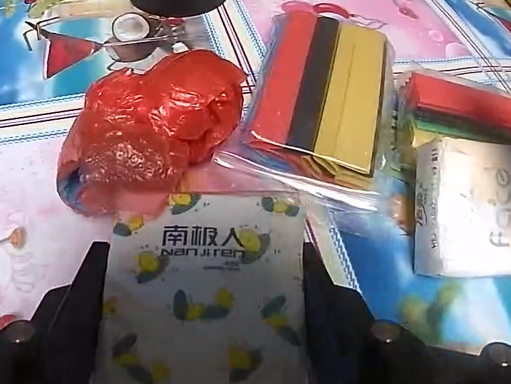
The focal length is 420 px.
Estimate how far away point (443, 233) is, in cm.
11.4
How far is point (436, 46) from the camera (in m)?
0.206
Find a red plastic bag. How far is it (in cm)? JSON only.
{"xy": [137, 134], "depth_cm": 11.7}
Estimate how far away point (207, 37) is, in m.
0.199
